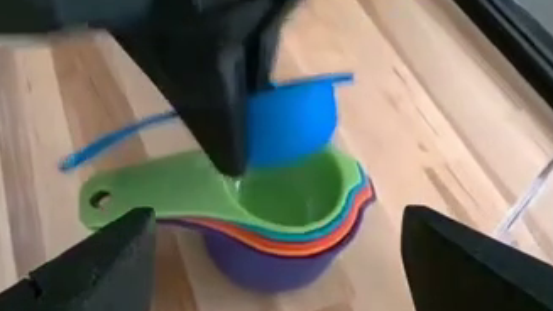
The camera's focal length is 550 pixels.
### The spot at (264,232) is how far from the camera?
Looks like 263 millimetres.

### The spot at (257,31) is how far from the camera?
Looks like 195 millimetres.

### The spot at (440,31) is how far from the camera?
Looks like 490 millimetres.

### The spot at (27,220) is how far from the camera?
Looks like 308 millimetres.

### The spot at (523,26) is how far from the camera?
Looks like 486 millimetres.

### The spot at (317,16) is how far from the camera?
Looks like 472 millimetres.

